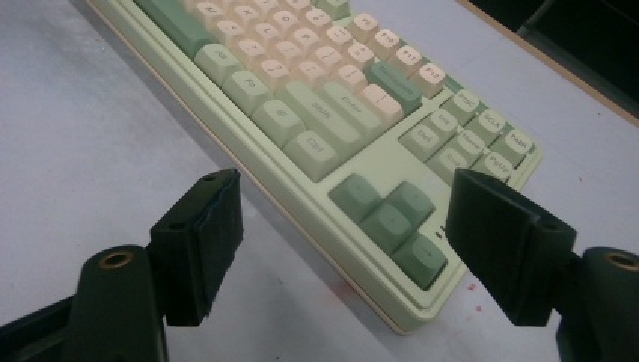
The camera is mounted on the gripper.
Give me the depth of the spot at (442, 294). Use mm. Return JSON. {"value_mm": 136}
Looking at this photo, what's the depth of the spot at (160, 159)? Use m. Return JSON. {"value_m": 0.156}
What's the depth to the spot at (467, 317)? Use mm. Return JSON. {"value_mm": 158}
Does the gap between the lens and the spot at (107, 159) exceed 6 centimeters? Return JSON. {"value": true}
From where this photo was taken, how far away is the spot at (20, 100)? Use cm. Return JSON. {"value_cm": 15.1}
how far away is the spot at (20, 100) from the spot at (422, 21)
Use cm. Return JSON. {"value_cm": 33.6}
